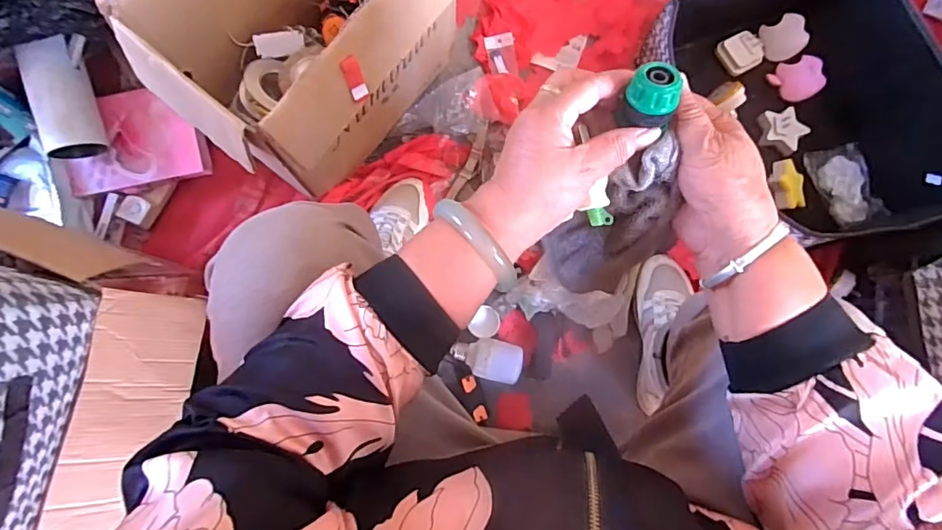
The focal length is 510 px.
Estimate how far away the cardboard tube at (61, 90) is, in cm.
73.6
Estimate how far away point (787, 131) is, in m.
0.821
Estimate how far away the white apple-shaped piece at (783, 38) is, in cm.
85.5
